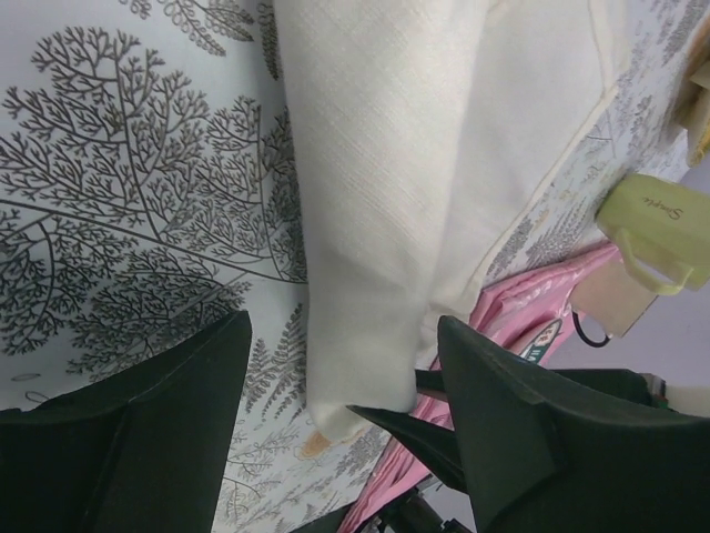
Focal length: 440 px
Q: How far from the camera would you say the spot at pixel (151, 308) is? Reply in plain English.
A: From where the picture was taken, the spot at pixel (151, 308) is about 127 millimetres away.
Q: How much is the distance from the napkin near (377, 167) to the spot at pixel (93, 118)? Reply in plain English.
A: The distance separating the napkin near (377, 167) and the spot at pixel (93, 118) is roughly 67 millimetres.
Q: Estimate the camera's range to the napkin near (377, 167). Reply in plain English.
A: Looking through the camera, the napkin near (377, 167) is about 118 millimetres away.
